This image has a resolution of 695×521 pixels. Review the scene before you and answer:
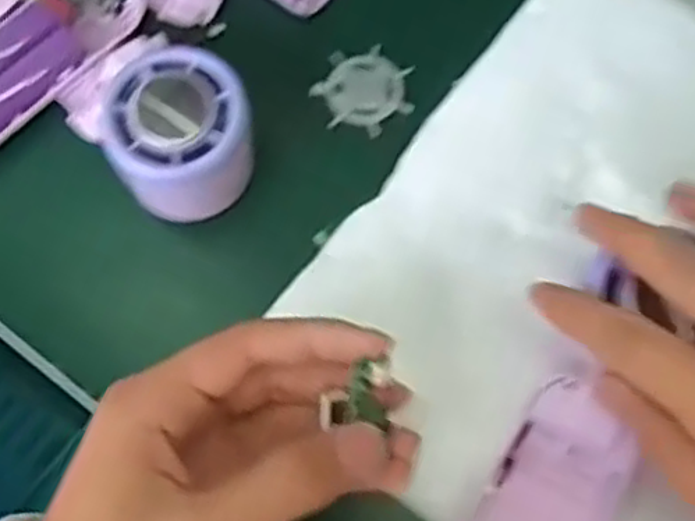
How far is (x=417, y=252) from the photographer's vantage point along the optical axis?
364 mm

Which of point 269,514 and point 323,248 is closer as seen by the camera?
point 269,514

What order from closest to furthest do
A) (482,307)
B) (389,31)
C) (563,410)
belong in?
(563,410)
(482,307)
(389,31)

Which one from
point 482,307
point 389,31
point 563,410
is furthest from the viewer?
point 389,31

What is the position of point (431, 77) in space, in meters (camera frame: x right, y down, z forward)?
(0.037, -0.082, 0.390)

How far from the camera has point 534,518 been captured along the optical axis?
0.326 meters

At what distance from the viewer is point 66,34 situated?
38.4cm

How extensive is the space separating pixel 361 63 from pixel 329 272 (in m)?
0.100

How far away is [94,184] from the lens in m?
0.416

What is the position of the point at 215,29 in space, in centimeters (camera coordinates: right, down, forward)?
(-6.1, -10.7, 39.9)

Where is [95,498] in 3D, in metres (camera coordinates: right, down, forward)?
(-0.075, 0.070, 0.264)

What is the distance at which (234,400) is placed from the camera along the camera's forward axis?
0.304 metres

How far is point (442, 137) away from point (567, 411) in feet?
0.424

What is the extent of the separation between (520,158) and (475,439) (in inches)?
4.71

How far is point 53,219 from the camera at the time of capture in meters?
0.412

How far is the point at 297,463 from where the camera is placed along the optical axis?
0.264 metres

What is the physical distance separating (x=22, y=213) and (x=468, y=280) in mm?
206

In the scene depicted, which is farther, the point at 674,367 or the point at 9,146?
the point at 9,146

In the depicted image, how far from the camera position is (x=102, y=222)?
1.395 feet

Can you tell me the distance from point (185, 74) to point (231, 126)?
3.0 centimetres

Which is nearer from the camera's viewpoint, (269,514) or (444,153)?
(269,514)

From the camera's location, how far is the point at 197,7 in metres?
0.396

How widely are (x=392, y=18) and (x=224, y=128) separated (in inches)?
4.53
